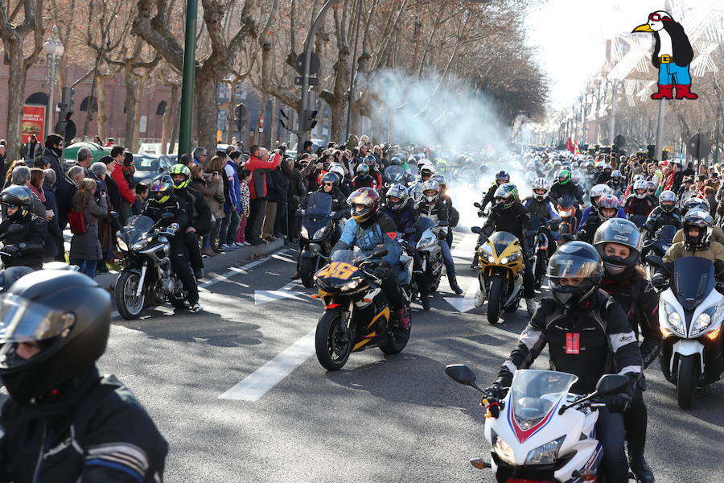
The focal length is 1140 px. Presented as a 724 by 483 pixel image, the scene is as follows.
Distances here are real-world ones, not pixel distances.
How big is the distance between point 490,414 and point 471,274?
532 inches

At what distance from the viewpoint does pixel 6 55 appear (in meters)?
28.1

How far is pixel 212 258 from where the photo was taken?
669 inches

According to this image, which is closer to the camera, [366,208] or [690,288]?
[690,288]

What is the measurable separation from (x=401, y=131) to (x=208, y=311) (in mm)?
66847

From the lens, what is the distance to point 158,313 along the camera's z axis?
1229 centimetres

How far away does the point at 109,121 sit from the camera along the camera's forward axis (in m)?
71.0

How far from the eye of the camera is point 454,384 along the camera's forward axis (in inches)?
358

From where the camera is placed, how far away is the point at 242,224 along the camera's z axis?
19141mm

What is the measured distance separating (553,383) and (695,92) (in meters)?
74.1

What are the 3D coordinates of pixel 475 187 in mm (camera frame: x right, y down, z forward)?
(4520, -2139, 45562)

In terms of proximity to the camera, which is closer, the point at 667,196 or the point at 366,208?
the point at 366,208

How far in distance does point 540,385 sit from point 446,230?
35.2 feet

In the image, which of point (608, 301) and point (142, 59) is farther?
point (142, 59)

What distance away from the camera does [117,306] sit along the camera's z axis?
1173 centimetres

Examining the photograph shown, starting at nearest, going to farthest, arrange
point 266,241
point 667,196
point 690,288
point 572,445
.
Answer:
1. point 572,445
2. point 690,288
3. point 667,196
4. point 266,241

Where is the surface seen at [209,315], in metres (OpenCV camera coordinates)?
(-1.64, 0.80, 12.25)

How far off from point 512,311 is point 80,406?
36.0 feet

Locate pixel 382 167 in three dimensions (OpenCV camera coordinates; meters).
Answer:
(0.56, -1.99, 30.84)

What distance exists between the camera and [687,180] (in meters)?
24.3

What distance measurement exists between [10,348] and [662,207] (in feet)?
41.4

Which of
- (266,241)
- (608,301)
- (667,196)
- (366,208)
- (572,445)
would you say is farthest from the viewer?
(266,241)

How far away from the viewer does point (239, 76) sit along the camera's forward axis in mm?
42281
